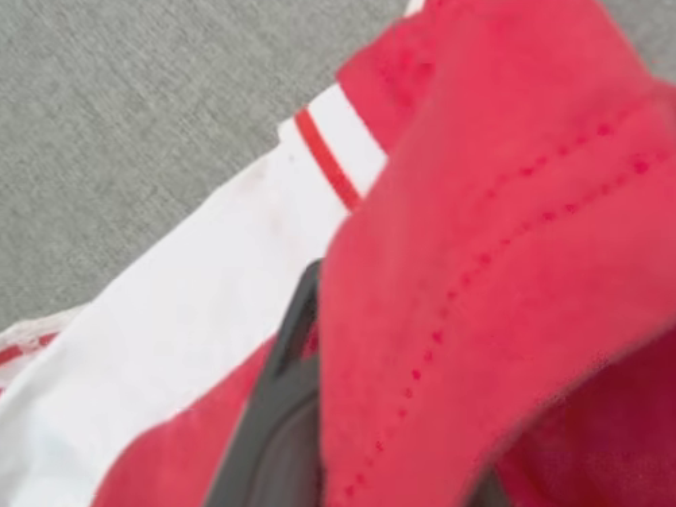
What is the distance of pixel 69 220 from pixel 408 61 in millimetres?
111

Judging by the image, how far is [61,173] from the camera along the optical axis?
0.616 ft

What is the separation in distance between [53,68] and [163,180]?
0.190ft

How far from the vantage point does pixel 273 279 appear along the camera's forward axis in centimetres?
12.6

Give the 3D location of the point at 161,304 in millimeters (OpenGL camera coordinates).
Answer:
(-34, -10, -129)

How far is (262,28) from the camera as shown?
0.570ft

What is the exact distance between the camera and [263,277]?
0.13 m

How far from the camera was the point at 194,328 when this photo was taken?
12.7 cm

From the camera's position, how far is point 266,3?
17.6 centimetres

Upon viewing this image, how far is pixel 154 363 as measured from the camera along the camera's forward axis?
0.422ft

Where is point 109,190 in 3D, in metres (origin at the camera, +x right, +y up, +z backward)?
(-0.062, 0.017, -0.180)

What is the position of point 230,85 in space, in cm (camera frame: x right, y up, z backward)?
(-2.8, 4.5, -17.3)

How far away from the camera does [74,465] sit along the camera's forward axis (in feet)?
0.44

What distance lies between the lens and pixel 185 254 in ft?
0.43
